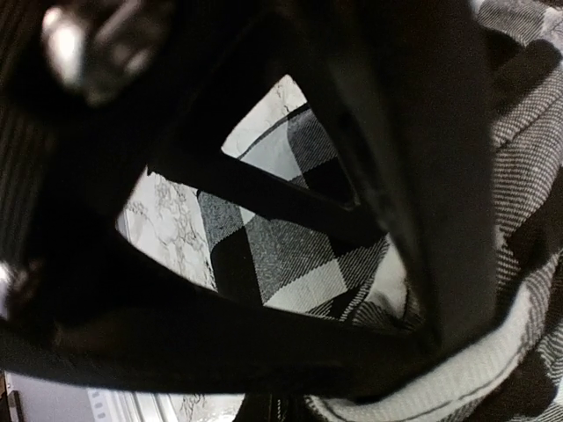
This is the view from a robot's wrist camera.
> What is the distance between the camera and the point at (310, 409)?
About 6.1 centimeters.
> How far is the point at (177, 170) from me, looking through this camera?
About 8.6 centimeters.
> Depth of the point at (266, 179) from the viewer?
About 8.7 centimeters.
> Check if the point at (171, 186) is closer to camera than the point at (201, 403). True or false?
False.
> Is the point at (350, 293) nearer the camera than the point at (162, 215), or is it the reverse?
The point at (350, 293).
